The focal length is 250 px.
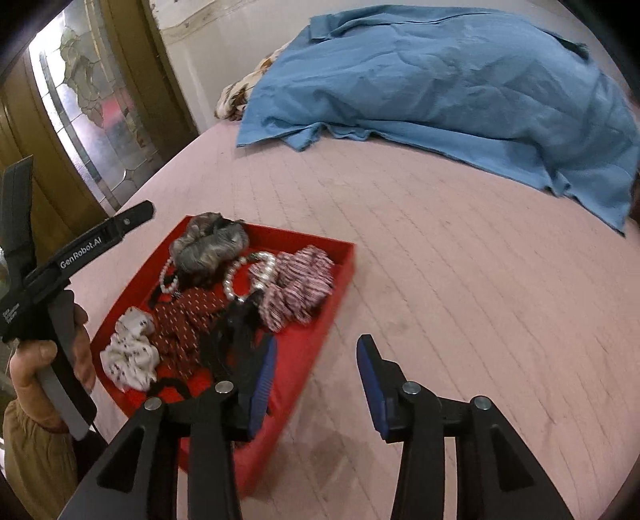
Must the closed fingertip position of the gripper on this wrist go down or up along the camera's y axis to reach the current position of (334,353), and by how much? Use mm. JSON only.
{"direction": "down", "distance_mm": 28}

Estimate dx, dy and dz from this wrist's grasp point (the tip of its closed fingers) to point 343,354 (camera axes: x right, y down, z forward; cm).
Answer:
(2.1, 2.8, 6.5)

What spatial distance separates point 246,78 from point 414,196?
67.0 centimetres

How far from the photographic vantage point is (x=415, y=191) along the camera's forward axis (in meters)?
0.309

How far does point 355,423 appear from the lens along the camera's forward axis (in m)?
0.158

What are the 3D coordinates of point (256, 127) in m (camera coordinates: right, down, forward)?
(-0.138, -0.343, 0.483)

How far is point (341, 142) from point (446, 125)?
21.6 cm

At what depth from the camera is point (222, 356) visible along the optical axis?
0.554 feet

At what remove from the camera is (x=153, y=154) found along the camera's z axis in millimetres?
798

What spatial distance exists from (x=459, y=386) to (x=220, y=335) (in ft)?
0.643

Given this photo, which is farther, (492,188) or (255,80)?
(255,80)

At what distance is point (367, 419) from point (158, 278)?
28.9cm

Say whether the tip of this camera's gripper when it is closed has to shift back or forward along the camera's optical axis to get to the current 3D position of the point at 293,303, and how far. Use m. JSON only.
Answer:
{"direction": "forward", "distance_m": 0.068}

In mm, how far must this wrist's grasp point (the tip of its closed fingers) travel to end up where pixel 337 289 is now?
75

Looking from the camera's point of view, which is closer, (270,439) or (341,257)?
(270,439)

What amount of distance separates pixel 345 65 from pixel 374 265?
469 mm

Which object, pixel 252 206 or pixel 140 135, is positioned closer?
pixel 252 206

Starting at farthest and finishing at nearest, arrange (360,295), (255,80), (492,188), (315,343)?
(255,80), (492,188), (360,295), (315,343)

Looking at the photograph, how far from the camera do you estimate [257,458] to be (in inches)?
4.86

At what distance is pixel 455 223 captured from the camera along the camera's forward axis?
26.2 centimetres

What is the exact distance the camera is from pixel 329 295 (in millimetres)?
191

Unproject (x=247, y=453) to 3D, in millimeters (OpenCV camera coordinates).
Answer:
(-53, 137, 148)

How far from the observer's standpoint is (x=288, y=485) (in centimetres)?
13.1

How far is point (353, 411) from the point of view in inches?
6.45

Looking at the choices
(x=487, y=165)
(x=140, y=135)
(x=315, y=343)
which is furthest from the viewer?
(x=140, y=135)

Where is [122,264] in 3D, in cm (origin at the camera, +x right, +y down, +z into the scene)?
(-33.6, -2.0, 32.9)

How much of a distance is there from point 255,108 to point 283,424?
623 millimetres
